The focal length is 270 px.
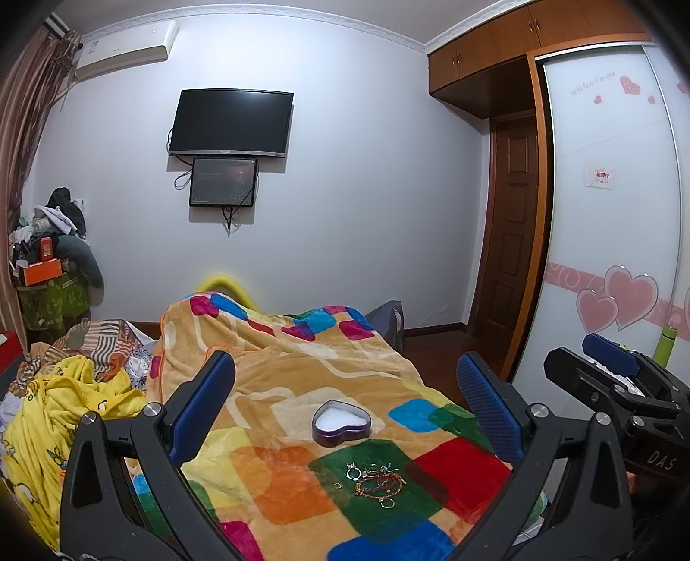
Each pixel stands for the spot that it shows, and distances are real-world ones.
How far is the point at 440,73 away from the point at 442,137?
0.563 meters

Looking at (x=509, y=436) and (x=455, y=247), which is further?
(x=455, y=247)

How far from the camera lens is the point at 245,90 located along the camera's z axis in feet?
4.028

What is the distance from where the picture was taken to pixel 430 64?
1607 mm

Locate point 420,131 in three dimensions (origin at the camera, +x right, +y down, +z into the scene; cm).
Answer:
(57.5, -112.6, 176.3)

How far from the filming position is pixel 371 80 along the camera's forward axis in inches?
60.35

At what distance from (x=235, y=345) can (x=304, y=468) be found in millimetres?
491

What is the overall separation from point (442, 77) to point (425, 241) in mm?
1353

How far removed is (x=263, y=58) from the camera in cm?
124.5

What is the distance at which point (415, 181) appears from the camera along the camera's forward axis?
1.846 m

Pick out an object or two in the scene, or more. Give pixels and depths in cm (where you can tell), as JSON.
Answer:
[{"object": "colourful blanket", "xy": [276, 388], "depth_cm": 50.2}, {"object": "purple heart-shaped tin", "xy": [341, 422], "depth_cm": 41.8}, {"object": "sliding wardrobe door", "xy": [612, 215]}]

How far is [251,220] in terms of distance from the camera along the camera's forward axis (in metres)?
1.524

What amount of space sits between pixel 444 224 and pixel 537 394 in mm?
1473

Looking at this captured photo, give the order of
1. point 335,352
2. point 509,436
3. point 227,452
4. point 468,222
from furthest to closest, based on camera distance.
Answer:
point 468,222
point 335,352
point 227,452
point 509,436

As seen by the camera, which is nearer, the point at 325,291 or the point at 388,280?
the point at 325,291

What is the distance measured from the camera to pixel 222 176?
132.6 centimetres

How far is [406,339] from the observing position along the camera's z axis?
2.153 meters

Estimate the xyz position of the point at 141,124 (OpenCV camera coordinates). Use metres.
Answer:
(-1.294, -0.971, 1.087)
